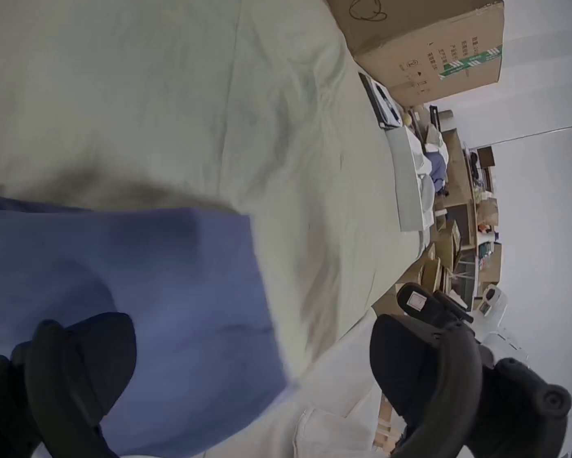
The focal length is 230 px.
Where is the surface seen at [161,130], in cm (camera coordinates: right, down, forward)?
(-10.2, -8.1, 16.1)

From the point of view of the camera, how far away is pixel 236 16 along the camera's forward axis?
0.222m

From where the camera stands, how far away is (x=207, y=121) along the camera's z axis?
19.2cm

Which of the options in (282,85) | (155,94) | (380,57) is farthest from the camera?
(380,57)

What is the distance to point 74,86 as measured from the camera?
10.2 centimetres

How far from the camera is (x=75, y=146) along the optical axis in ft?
0.364

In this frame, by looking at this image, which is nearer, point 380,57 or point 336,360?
point 336,360

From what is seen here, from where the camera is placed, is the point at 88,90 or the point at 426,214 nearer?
the point at 88,90

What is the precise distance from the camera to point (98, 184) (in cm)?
12.6

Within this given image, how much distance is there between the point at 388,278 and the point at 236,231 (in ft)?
1.401

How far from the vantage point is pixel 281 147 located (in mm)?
262

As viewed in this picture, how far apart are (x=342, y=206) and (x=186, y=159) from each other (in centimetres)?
24.8

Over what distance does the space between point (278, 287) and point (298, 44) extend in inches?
15.23

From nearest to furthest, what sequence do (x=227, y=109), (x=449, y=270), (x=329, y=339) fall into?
(x=227, y=109) → (x=329, y=339) → (x=449, y=270)

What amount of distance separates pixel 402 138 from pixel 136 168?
2.029 ft

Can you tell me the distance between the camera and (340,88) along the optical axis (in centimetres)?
39.9

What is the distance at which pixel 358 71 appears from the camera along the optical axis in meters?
0.517

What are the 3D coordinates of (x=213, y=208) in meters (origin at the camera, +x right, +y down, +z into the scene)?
(-0.063, -0.018, 0.196)

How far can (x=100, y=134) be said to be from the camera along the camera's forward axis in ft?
0.407

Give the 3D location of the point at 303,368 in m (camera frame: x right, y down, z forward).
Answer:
(0.028, 0.188, 0.280)

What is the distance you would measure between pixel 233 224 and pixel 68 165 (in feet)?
0.461

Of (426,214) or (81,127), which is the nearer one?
(81,127)

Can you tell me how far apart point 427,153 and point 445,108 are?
5.789 ft
